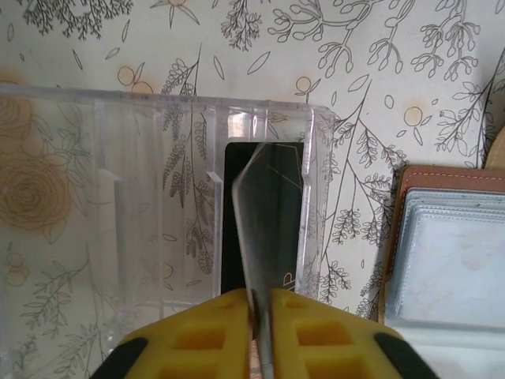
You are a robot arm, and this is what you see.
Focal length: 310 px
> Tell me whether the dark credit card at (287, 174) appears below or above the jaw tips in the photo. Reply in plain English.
The dark credit card at (287, 174) appears above the jaw tips in the photo.
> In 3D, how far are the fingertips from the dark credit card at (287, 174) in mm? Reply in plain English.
From the fingertips, the distance to the dark credit card at (287, 174) comes to 46 mm.
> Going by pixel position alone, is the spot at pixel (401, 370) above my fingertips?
No.
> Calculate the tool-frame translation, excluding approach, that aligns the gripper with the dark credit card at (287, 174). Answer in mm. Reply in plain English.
The sideways and vertical offset from the gripper's axis to the dark credit card at (287, 174) is 10 mm right and 27 mm up.
